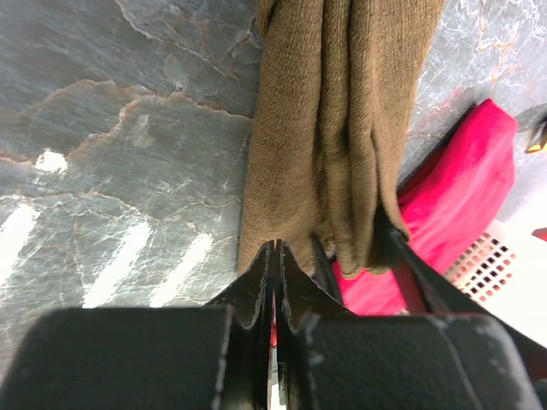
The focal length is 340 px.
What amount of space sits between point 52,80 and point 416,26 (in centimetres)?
12.3

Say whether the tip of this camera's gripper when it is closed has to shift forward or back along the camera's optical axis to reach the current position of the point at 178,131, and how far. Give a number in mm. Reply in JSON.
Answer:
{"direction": "back", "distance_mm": 26}

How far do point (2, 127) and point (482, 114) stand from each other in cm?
26.6

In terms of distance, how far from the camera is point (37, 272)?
5.14 inches

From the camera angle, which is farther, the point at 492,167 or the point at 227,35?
the point at 492,167

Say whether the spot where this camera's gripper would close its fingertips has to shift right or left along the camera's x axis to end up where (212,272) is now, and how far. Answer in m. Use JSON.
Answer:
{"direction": "left", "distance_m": 0.038}

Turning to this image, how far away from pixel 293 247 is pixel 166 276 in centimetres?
7.3

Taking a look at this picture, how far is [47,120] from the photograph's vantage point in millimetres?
97

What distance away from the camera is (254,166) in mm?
144

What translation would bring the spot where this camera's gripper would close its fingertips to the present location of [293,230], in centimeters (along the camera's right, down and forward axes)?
(1.0, -0.6, 3.4)

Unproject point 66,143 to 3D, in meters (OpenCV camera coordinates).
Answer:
(-0.066, -0.020, 0.104)

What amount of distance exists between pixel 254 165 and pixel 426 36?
0.276 feet

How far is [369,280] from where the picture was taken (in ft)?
0.981

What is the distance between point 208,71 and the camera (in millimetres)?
114

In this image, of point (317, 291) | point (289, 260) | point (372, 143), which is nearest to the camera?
point (317, 291)

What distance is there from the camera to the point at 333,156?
0.500 ft

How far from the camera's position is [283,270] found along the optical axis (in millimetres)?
108

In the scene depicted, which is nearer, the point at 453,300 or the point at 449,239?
the point at 453,300

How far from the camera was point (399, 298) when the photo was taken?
15.69 inches

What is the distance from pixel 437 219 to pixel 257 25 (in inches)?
8.34

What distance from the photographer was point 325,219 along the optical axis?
0.644 ft

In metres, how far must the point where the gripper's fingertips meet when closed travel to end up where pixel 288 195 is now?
0.026

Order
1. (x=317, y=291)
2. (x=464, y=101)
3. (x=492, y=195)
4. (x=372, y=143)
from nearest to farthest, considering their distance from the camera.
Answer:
(x=317, y=291)
(x=372, y=143)
(x=464, y=101)
(x=492, y=195)

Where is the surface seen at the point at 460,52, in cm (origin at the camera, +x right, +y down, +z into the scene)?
(10.3, -8.7, 18.8)

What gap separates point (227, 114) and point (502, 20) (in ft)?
0.568

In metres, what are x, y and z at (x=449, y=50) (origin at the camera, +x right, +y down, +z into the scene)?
(0.093, -0.085, 0.181)

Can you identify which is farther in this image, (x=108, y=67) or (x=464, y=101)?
(x=464, y=101)
